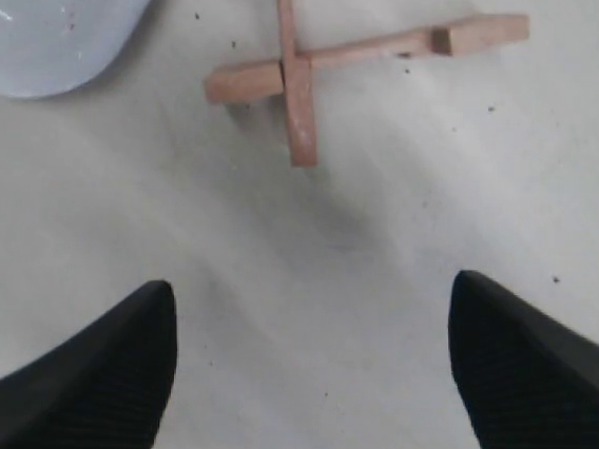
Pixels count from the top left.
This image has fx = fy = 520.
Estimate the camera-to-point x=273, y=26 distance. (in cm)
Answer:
13.7
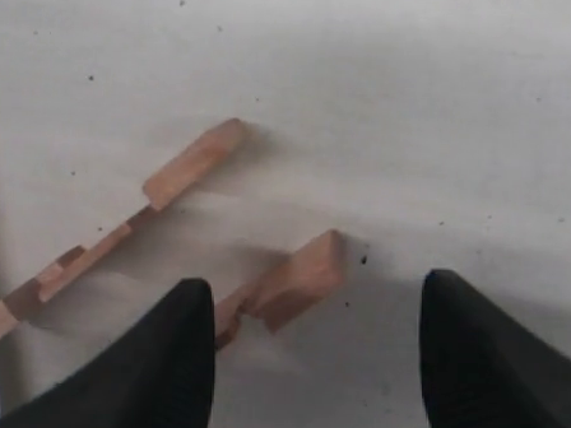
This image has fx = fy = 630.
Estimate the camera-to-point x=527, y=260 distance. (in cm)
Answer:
14.4
